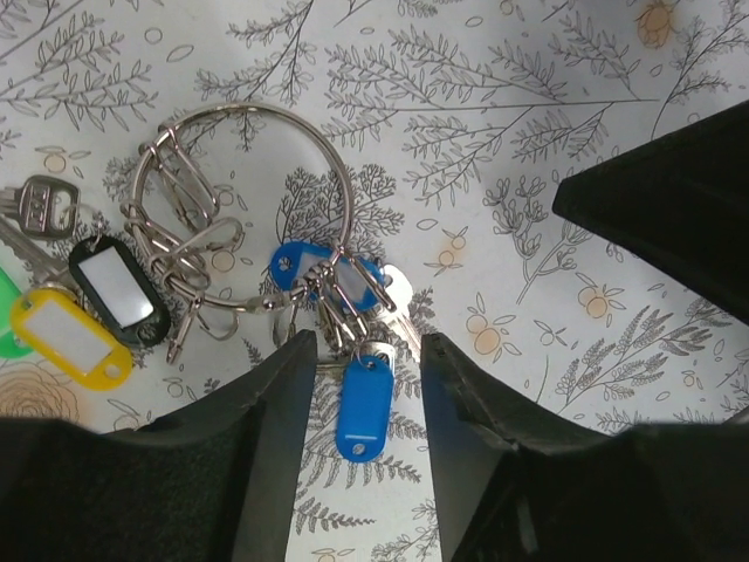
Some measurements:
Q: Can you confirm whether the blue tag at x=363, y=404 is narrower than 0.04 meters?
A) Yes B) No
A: A
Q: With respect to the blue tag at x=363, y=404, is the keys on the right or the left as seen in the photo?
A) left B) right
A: A
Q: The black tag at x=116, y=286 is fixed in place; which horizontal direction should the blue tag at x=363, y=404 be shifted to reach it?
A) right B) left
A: B
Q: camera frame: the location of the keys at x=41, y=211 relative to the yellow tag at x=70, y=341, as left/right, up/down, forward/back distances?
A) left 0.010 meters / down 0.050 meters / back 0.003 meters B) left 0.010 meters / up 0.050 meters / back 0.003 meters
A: B
